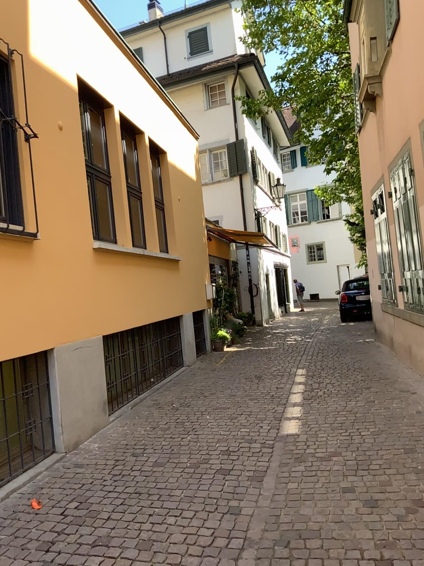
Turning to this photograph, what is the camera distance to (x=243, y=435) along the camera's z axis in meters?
4.63

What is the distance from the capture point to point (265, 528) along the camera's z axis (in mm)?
2891

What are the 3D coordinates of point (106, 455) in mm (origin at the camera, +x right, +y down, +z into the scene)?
(-984, 1602, 4332)

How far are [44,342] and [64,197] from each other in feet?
5.22

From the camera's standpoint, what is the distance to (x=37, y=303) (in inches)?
169

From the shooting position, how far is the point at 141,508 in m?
3.27

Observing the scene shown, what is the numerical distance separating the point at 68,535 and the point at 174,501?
737 millimetres

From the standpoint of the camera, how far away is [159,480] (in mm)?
3730

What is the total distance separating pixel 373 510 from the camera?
9.66ft

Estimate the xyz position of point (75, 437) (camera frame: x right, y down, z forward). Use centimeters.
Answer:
(-138, 157, 473)

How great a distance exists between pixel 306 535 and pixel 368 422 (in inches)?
81.0

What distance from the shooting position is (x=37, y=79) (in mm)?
4715

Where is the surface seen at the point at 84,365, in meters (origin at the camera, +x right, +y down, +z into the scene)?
(-1.37, 0.88, 4.98)

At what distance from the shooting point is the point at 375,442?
405 cm

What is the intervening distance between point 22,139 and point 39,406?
249 centimetres

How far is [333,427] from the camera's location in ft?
15.1
